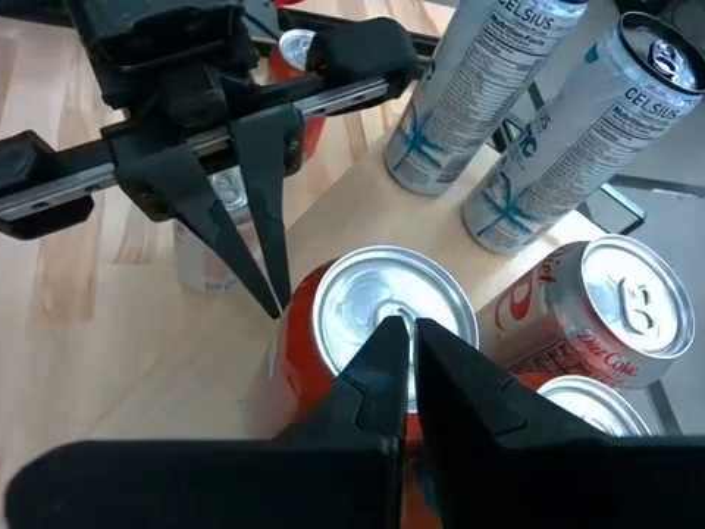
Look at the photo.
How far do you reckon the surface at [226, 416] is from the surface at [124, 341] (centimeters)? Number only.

18.4

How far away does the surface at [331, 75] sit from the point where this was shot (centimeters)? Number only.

20.4

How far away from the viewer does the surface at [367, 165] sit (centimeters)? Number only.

33.8

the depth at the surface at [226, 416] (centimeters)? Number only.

23.3

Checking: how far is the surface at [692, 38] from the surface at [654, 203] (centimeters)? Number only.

154.0

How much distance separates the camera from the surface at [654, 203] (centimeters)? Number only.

200.7

